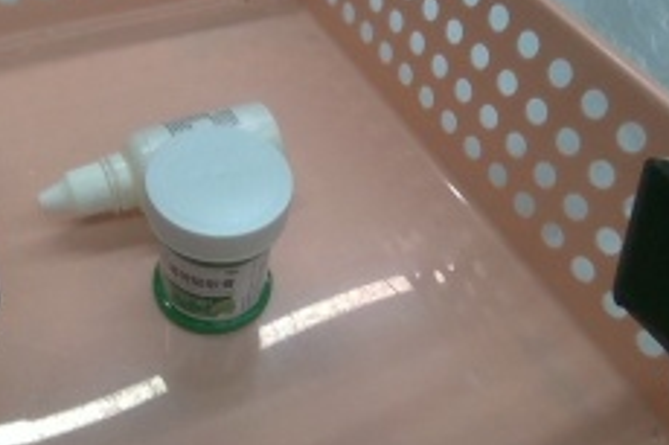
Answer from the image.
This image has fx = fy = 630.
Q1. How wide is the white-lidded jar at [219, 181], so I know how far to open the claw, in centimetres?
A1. approx. 3.3 cm

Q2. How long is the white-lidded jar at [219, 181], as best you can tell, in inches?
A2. approx. 2.5 in

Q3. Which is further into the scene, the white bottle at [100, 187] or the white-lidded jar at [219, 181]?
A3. the white bottle

